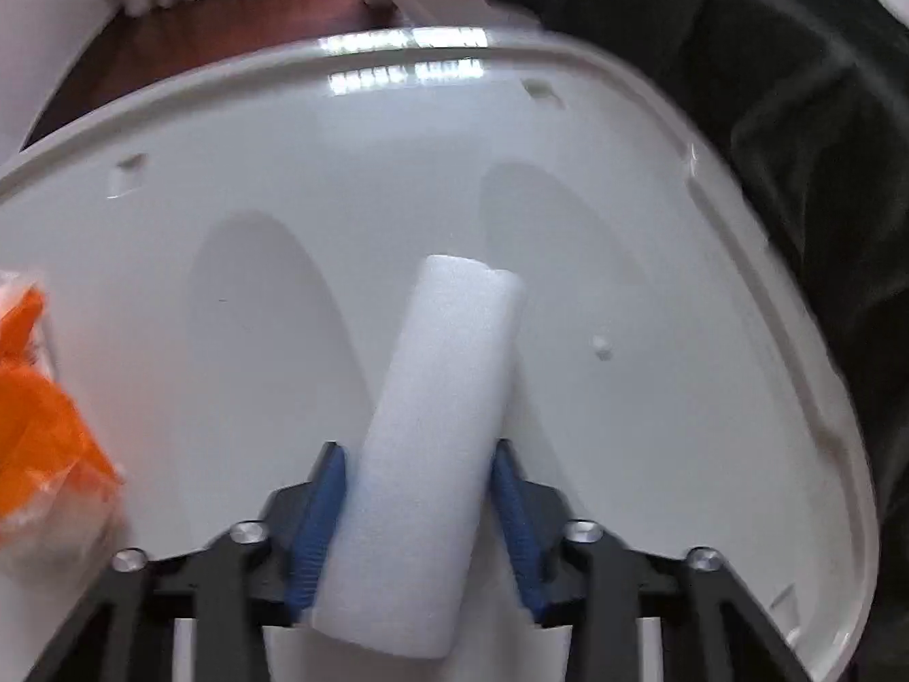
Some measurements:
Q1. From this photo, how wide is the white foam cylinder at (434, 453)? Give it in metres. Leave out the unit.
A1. 0.033

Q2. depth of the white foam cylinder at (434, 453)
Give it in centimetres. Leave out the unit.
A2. 10.0

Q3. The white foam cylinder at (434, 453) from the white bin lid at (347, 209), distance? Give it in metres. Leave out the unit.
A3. 0.100

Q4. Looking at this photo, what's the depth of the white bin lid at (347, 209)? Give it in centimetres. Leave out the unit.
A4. 15.2

